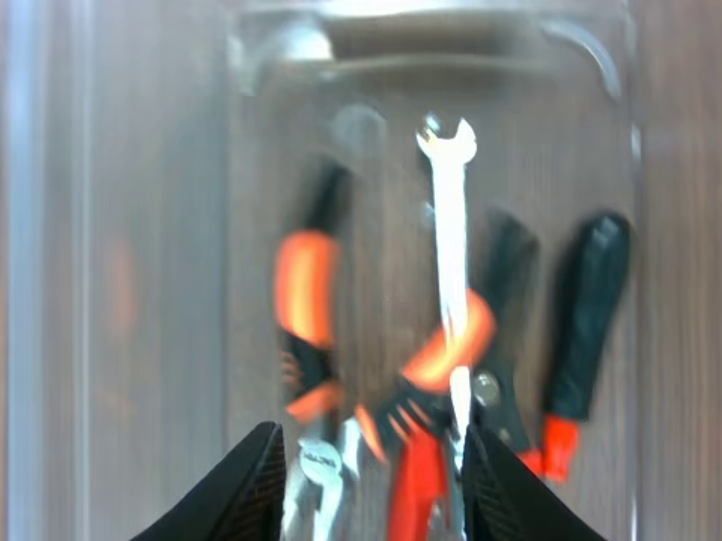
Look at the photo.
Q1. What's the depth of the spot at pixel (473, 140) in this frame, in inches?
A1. 8 inches

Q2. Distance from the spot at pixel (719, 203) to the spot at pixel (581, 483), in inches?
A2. 5 inches

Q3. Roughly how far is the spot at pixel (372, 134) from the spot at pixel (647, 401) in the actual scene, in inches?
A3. 6 inches

